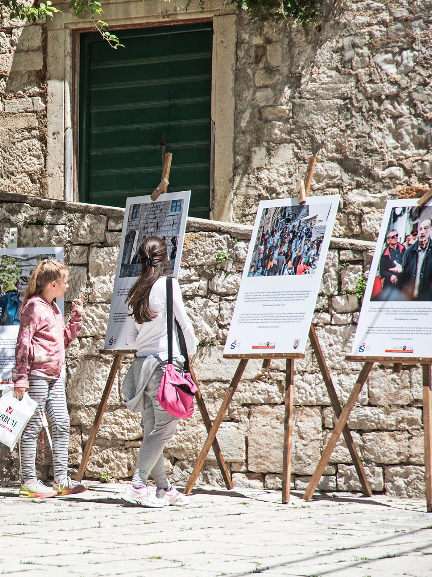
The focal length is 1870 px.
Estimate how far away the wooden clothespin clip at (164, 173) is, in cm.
1211.7
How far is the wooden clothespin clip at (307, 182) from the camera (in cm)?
1152.3
